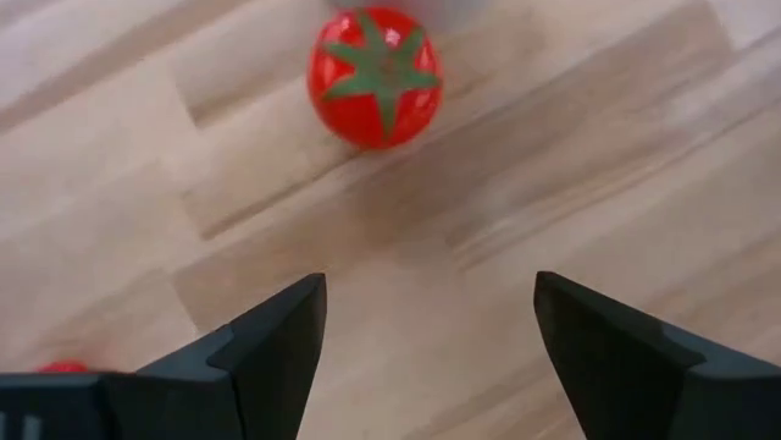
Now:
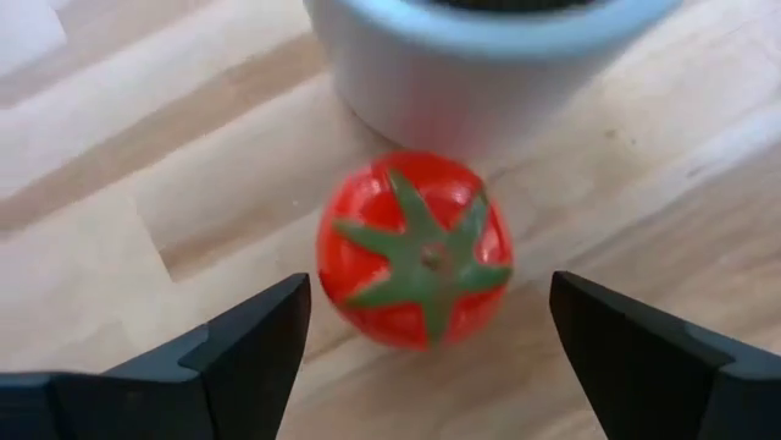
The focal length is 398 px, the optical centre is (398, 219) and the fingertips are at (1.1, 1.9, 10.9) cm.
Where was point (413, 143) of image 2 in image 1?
[374, 6]
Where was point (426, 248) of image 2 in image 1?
[381, 60]
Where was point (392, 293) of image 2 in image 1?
[357, 88]
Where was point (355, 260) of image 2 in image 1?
[333, 69]
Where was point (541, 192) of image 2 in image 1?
[476, 59]
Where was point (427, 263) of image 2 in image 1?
[381, 69]
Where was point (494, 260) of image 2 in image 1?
[428, 70]
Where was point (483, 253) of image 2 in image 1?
[420, 64]
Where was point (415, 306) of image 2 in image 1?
[373, 97]
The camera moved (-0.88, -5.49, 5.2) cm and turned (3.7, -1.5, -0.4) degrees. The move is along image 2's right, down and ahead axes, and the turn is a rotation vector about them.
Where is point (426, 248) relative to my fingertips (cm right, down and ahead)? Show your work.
In image 1: (381, 60)
Lens distortion: small
With the camera's turn undone = (381, 60) rotated by (-3.7, 1.5, 0.4) degrees = (393, 89)
Parallax in y = 89 - 248 = -159 px
Pixels from centre = 89 - 219 = -130 px
Depth = (focal length * move down - pixels from centre * move ahead) / parallax = (398 * (-5.49) - (-130) * 5.2) / (-159) = (-2185.02 - (-676)) / (-159) = -1509.02 / (-159) = 9.5 cm
Right of the camera = (x - centre x) * depth / focal length = (426 - 398) * 9.5 / 398 = 0.7 cm
Down from the camera = (y - centre y) * depth / focal length = (248 - 219) * 9.5 / 398 = 0.7 cm
Offset = (right, down, depth) - fingertips = (0.7, 0.7, 9.5) - (1.1, 1.9, 10.9) = (-0.4, -1.2, -1.4) cm
Is that point where the fingertips would close? maybe
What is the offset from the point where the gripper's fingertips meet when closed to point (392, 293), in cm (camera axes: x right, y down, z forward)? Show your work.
In image 1: (357, 88)
Lens distortion: small
With the camera's turn undone = (357, 88) rotated by (-3.7, 1.5, 0.4) degrees = (369, 116)
Parallax in y = 116 - 293 = -177 px
Pixels from centre = 116 - 219 = -103 px
Depth = (focal length * move down - pixels from centre * move ahead) / parallax = (398 * (-5.49) - (-103) * 5.2) / (-177) = (-2185.02 - (-535.6)) / (-177) = -1649.42 / (-177) = 9.3 cm
Right of the camera = (x - centre x) * depth / focal length = (392 - 398) * 9.3 / 398 = -0.1 cm
Down from the camera = (y - centre y) * depth / focal length = (293 - 219) * 9.3 / 398 = 1.7 cm
Offset = (right, down, depth) - fingertips = (-0.1, 1.7, 9.3) - (1.1, 1.9, 10.9) = (-1.2, -0.2, -1.6) cm
Is that point where the fingertips would close? yes
